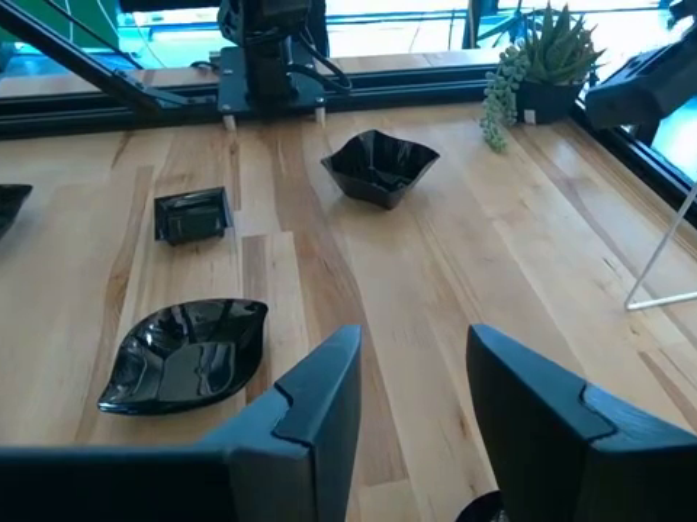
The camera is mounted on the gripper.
<question>I want to know how far the table at (484, 247) is from pixel (503, 280). A rough figure will do.</question>
<answer>Somewhere around 0.04 m.</answer>
<question>I want to know how far pixel (400, 173) is from pixel (673, 312). A rough figure will do.</question>
<answer>Somewhere around 0.27 m.</answer>
<question>I want to know how far pixel (116, 354) is from pixel (234, 348). A rough figure will do.</question>
<answer>Somewhere around 0.09 m.</answer>
<question>I want to know how far pixel (562, 260) is from pixel (225, 122). A rough figure will do.</question>
<answer>Somewhere around 0.40 m.</answer>
